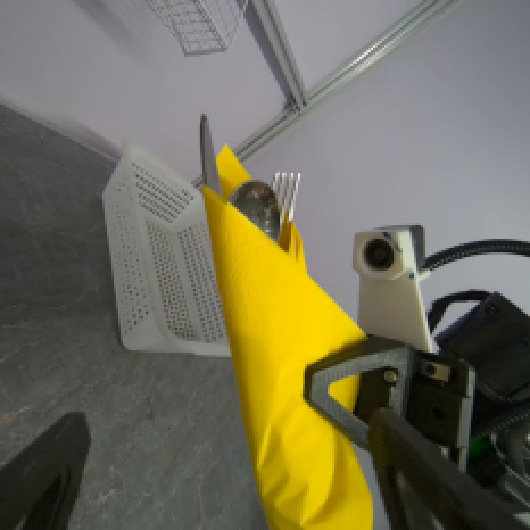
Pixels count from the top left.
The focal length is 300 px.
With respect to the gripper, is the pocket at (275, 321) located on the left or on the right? Confirmed: right.
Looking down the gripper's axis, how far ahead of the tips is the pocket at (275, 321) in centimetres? Close to 5.5 cm.
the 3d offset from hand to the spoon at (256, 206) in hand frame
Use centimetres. Head 1.9 cm to the right, 4.4 cm up and 8.1 cm forward.
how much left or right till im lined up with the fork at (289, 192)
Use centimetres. 3.7 cm to the right, more or less.
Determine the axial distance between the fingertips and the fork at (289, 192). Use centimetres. Around 9.1 cm forward.
